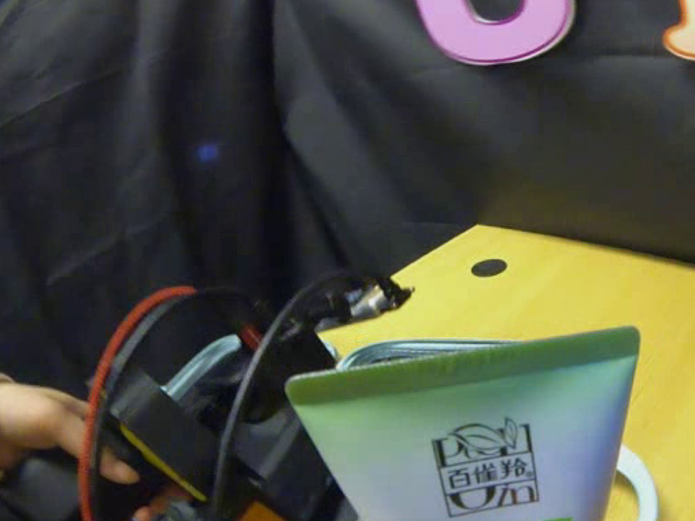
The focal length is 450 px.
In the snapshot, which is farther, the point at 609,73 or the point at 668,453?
the point at 609,73

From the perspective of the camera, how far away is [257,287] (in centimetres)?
114.8

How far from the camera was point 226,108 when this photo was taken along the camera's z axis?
1012 mm

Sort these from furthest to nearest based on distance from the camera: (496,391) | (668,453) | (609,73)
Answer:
(609,73)
(668,453)
(496,391)

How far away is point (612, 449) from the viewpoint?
0.198 ft

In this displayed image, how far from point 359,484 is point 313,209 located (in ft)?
3.68

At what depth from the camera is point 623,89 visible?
44.7 centimetres

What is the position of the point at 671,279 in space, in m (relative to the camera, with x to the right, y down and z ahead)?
(0.426, 0.011, 0.477)

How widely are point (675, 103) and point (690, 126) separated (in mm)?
38

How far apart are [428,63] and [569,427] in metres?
0.75

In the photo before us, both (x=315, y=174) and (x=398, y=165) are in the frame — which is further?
(x=315, y=174)

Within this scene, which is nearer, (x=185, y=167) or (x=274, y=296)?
(x=185, y=167)

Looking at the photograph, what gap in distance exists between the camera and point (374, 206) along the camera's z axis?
987mm

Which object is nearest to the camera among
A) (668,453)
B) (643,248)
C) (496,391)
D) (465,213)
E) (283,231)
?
(496,391)

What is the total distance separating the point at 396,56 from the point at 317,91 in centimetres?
27.2

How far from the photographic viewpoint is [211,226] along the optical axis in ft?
3.50

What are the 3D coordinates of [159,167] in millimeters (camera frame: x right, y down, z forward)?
(-451, -256, 949)

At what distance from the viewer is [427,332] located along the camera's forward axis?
0.56m

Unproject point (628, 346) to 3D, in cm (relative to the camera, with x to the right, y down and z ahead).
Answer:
(4.3, 1.4, 5.7)

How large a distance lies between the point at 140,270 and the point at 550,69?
38.34 inches

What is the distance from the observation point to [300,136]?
3.588 feet

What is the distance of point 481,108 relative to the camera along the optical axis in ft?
2.10

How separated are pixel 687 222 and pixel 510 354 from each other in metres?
0.57
